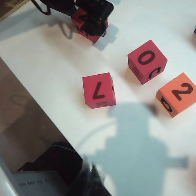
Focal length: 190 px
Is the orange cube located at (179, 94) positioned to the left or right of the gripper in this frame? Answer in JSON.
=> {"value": "right"}
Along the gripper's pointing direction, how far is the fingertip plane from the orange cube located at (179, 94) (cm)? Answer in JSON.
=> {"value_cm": 20.1}
